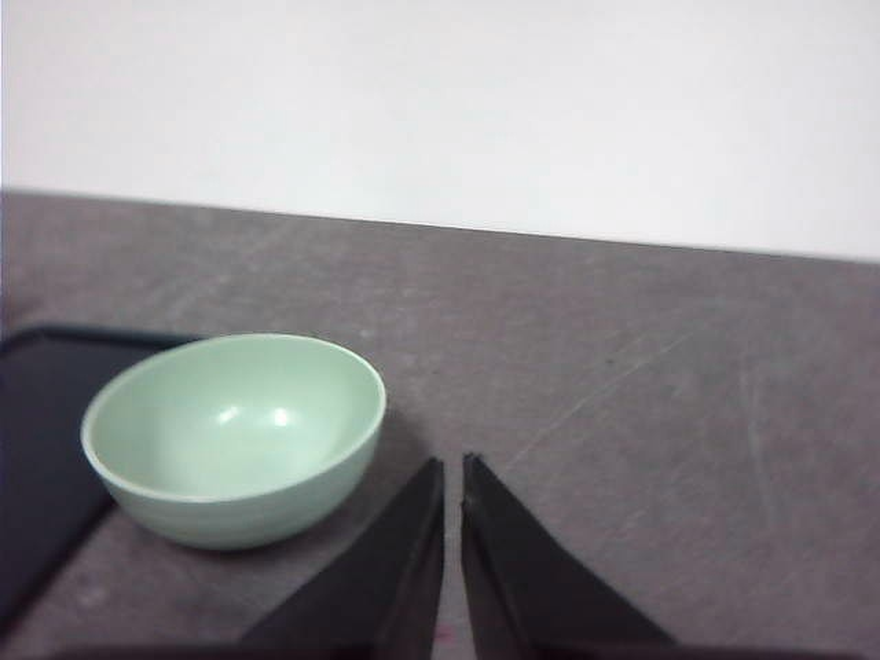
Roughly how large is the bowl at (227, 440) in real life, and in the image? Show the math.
True span ≈ 12.6 cm
Edges: (81, 441), (376, 441)
Span in the image = 376 - 81 = 295 px
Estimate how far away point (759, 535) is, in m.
0.315
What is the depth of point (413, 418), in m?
0.393
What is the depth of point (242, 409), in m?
0.370
